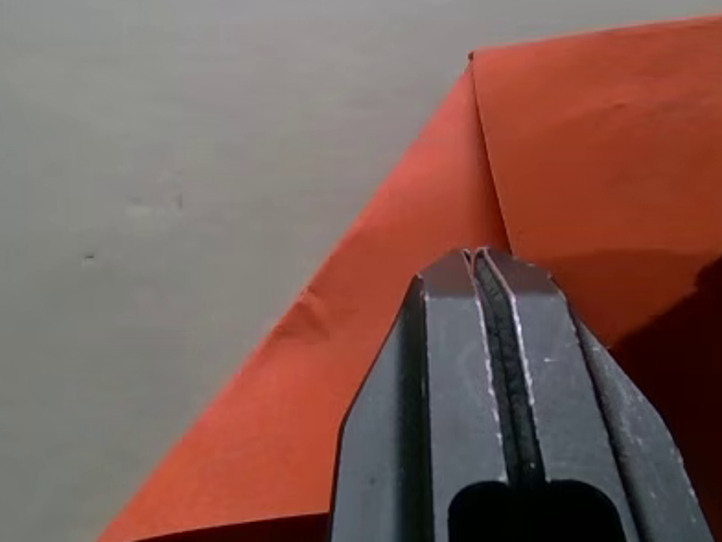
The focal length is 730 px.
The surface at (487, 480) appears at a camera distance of 6cm.
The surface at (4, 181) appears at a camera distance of 11cm.
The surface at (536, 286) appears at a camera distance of 8cm.
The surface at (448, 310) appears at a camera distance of 8cm.
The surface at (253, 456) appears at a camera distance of 9cm.
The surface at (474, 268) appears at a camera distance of 9cm.
